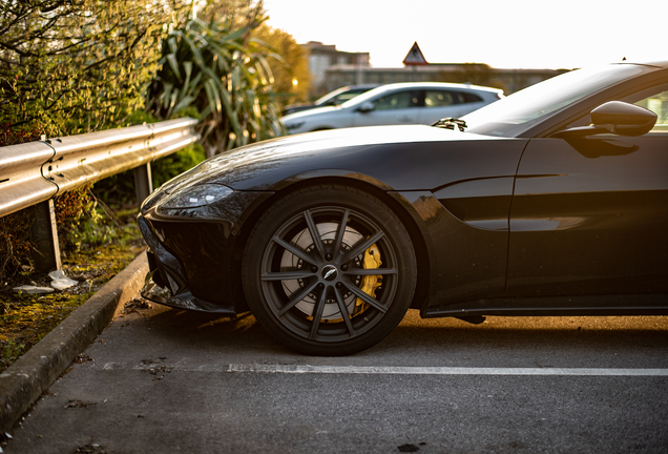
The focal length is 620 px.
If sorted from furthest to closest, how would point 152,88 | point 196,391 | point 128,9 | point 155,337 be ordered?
point 152,88, point 128,9, point 155,337, point 196,391

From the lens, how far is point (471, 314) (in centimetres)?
295

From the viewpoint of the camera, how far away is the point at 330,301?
2.97 meters

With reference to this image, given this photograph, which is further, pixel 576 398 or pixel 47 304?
pixel 47 304

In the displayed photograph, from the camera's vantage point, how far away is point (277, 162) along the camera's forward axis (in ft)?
9.86

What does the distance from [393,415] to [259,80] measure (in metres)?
8.72

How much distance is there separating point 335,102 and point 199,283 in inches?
637

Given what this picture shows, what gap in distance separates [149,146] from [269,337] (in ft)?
9.34

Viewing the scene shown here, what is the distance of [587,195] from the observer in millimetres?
2900

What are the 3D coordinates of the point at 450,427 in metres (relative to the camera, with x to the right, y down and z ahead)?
(0.44, 0.75, 2.33)

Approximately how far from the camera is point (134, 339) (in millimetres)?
3182

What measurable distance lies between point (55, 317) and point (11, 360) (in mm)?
626

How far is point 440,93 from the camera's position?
43.1 ft

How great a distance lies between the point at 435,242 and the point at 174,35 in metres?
7.11

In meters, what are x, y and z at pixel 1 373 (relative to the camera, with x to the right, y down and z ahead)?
(-1.30, 0.57, 2.43)

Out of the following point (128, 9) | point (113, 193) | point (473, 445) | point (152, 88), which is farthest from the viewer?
point (152, 88)

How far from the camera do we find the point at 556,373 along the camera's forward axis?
2.84 meters

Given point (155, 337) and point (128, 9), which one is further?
point (128, 9)

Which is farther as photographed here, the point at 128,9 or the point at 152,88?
the point at 152,88

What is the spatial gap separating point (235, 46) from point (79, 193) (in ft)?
19.8

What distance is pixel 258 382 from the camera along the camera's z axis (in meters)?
2.71

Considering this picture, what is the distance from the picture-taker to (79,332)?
297 cm

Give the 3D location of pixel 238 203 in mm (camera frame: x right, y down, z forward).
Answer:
(-441, -110, 2885)
